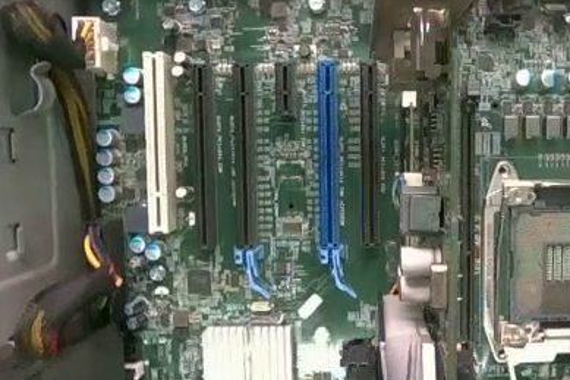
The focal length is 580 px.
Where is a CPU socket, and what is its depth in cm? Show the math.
Location: (560, 260)
Opposite edges: (557, 181), (557, 357)
Size in pixels = 357 - 181 = 176 px
Real size ≈ 9.3 cm
Distance = focal length * real size / size in pixels = 580 * 9.3 / 176 = 30.6 cm
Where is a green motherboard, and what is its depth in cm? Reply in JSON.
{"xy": [271, 201], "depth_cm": 30.7}
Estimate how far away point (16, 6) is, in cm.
22.1
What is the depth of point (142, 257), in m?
0.30
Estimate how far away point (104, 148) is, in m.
0.30
